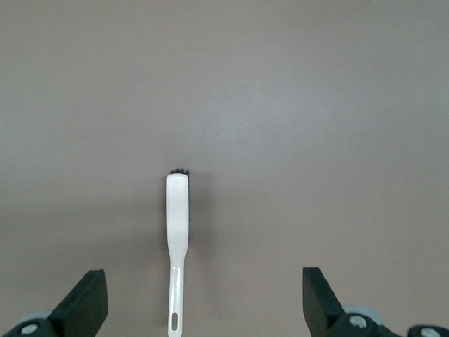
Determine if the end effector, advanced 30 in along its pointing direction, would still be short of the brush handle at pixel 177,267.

no

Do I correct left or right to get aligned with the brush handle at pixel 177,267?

left

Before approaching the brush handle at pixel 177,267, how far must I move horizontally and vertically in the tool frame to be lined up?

2.8 in to the left; 7.5 in down

